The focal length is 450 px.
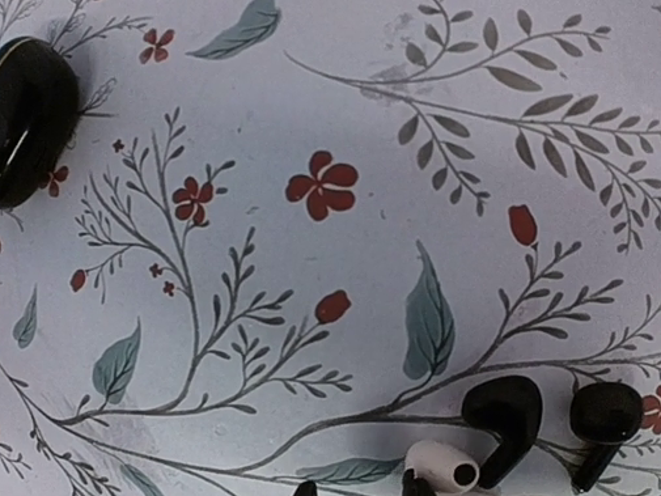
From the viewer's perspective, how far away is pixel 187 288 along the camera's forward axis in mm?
117

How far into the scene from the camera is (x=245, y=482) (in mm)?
115

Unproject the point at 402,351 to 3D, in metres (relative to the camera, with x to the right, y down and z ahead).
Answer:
(0.017, 0.025, 0.104)

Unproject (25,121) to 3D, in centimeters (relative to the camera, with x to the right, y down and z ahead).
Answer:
(-8.9, -3.8, 10.7)

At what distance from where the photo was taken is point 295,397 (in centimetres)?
11.1

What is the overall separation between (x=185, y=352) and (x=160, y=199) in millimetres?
43

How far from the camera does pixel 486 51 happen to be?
96 mm

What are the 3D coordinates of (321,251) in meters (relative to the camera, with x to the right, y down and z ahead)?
(-0.002, 0.001, 0.107)

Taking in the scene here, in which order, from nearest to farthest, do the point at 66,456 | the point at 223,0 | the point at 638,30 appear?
the point at 638,30 < the point at 223,0 < the point at 66,456

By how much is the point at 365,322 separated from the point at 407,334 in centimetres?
1.0

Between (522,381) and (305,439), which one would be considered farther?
(305,439)

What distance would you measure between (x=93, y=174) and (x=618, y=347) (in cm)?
15.4

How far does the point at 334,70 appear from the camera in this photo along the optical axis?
105 millimetres

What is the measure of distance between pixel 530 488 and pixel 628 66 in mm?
112

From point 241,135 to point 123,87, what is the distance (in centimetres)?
4.6

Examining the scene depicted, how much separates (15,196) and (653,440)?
0.200 metres

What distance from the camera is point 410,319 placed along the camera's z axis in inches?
4.05

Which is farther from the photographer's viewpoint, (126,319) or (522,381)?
(126,319)

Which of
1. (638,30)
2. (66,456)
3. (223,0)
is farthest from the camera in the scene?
(66,456)

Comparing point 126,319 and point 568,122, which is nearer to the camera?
point 568,122

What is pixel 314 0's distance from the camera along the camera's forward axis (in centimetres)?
10.6

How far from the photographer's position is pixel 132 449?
0.125m

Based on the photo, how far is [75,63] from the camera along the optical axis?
0.125m
